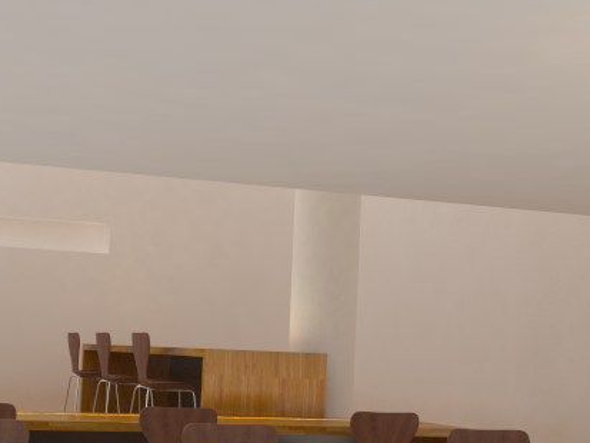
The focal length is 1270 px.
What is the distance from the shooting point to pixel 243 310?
1116cm

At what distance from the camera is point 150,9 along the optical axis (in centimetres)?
99

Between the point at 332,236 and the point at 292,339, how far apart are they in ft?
2.31

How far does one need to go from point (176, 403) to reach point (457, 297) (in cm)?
240

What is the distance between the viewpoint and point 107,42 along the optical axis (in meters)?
1.10

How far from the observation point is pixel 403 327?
1046 centimetres

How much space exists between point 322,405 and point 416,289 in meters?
3.04

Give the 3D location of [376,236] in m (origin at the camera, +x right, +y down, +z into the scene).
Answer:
(0.71, 0.14, 11.08)

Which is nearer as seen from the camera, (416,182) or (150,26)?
(150,26)

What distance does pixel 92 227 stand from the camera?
10.9 m

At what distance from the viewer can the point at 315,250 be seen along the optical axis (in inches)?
315

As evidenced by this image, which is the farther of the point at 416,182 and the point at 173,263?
the point at 173,263

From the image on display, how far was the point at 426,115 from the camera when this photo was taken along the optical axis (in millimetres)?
1365

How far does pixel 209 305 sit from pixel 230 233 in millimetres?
660

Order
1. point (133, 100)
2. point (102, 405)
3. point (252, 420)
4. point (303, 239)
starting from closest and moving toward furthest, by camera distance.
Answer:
point (133, 100) → point (252, 420) → point (303, 239) → point (102, 405)

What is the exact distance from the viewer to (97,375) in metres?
9.52

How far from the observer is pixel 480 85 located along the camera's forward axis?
1.21 metres

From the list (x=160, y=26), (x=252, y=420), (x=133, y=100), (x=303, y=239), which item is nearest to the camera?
(x=160, y=26)

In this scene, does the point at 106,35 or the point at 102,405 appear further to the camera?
the point at 102,405

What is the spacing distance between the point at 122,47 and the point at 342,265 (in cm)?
693

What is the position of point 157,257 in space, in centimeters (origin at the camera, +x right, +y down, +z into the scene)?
(-118, 32, 1090)

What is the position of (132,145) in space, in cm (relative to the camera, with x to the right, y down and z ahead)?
(-21, -10, 164)

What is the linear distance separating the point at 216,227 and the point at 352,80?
9944 mm
